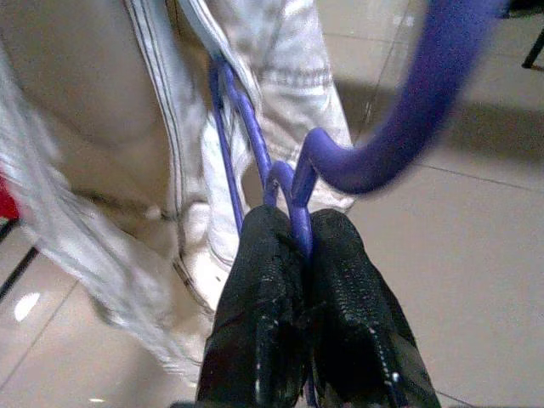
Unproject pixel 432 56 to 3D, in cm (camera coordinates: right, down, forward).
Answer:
(2.5, -2.3, 5.5)

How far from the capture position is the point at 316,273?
6.9 cm

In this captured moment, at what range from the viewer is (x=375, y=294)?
6.2cm

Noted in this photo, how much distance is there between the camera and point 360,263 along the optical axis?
0.222 ft

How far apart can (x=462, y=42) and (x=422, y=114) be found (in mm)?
12

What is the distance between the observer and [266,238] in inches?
2.83

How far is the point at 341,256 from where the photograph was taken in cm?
6.9

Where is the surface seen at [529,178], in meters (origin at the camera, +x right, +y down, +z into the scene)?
(0.677, -0.065, 0.909)

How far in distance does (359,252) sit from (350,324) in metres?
0.018

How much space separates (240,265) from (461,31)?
54 mm

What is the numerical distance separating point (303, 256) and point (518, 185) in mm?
1045

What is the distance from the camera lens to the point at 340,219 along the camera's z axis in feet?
0.266

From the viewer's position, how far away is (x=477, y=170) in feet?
3.069

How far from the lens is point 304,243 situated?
7.6 cm

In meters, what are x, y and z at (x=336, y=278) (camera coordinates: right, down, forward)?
(0.012, 0.014, 0.065)

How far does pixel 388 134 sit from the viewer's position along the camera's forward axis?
0.059 meters
